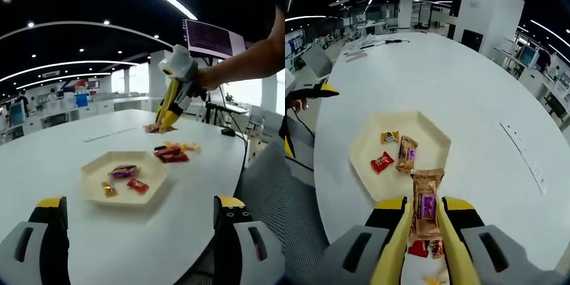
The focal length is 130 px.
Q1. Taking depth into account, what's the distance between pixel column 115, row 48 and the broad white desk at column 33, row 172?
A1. ~5.084 metres

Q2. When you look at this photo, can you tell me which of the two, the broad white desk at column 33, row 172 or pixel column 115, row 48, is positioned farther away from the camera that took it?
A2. pixel column 115, row 48

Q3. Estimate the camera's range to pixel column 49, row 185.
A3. ~0.259 metres

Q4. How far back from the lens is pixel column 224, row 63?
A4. ~0.201 metres

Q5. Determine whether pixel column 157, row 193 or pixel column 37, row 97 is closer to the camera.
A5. pixel column 157, row 193

